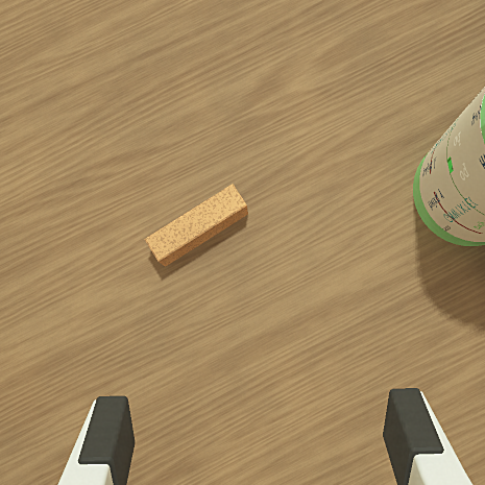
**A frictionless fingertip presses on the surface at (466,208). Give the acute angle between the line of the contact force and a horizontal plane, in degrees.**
about 0°

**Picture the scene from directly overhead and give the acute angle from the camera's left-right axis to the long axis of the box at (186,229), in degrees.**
about 32°

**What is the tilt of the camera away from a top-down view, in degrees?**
about 10°

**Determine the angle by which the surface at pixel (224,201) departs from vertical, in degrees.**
about 90°

